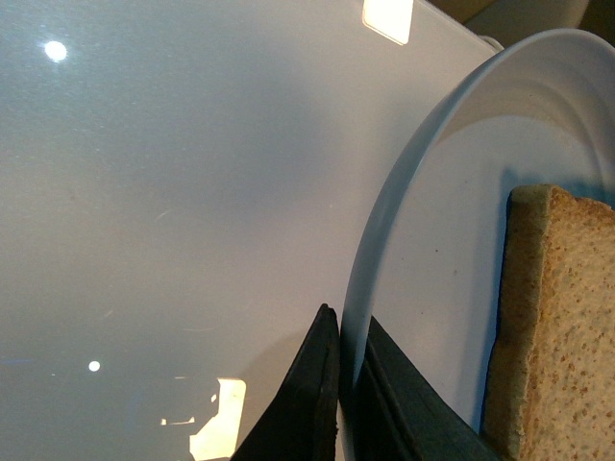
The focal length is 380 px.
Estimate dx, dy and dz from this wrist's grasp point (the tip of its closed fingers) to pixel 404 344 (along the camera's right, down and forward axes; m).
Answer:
(0.021, 0.013, 0.018)

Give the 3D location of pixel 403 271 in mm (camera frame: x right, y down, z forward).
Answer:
(29, 11, 117)

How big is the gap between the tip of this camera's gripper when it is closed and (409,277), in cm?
3.0

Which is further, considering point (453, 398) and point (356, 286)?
point (453, 398)

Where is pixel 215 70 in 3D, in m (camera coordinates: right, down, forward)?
(-0.086, -0.156, 0.360)

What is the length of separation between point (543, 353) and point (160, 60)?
35.2cm

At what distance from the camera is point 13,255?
272mm

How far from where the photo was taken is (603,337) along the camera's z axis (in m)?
0.14

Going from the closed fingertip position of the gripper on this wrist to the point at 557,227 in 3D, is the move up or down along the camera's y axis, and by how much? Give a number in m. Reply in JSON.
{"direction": "up", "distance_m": 0.025}

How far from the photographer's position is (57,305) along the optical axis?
0.28m

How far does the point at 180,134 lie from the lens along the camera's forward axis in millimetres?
339

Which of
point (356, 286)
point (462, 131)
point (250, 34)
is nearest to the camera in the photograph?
point (356, 286)

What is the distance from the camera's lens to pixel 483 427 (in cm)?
13.6

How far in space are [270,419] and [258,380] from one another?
318 mm

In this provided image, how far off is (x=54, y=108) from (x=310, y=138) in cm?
22.9

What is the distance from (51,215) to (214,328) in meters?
0.16

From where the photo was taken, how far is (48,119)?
11.35 inches

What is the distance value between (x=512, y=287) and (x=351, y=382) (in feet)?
0.29

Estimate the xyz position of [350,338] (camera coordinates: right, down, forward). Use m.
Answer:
(0.009, 0.022, 0.084)

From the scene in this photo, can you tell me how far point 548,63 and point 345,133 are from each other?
308 millimetres

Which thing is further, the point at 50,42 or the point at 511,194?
the point at 50,42

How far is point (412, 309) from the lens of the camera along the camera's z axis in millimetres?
120

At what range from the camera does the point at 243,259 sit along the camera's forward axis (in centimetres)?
36.3

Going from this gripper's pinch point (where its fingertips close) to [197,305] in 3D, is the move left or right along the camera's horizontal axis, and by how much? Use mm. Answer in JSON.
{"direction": "left", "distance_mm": 105}

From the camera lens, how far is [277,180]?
0.39 metres

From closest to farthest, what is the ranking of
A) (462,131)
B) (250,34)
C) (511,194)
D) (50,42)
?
(462,131) → (511,194) → (50,42) → (250,34)
